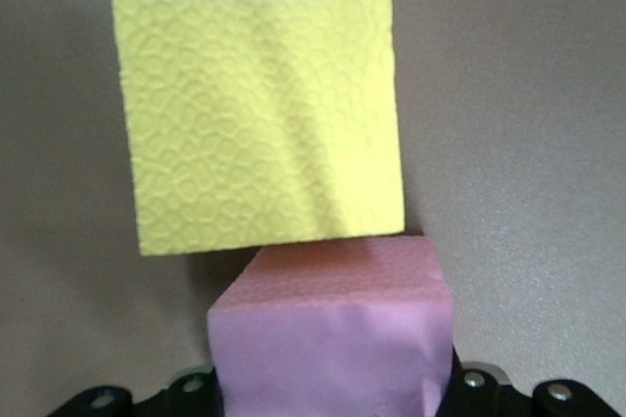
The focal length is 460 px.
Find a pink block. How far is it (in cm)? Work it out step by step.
Position in the image: (332, 331)
Edge pixels: (210, 344), (450, 344)
Size in pixels = 450 - 210 = 240 px
Physical size ≈ 5.8 cm
Distance from the camera = focal length · physical size / size in pixels = 460 · 5.8 / 240 = 11.1 cm
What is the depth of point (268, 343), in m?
0.110
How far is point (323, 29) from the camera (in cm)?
10.0
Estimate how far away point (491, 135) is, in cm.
16.9
